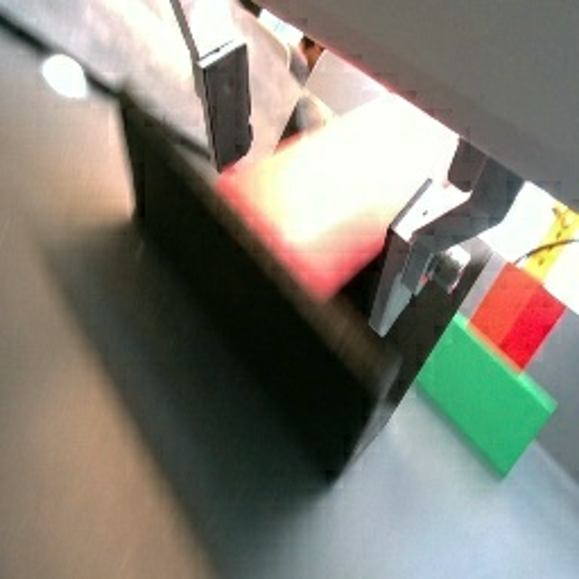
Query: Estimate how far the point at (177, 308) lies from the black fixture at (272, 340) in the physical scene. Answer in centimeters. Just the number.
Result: 4.0
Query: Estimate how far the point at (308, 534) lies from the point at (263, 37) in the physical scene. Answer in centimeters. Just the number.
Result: 57.6
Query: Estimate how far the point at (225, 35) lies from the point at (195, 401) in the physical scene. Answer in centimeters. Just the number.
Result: 11.1
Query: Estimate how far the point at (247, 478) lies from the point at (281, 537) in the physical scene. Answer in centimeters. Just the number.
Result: 1.3
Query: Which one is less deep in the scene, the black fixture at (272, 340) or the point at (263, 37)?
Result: black fixture at (272, 340)
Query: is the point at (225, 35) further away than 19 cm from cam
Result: No
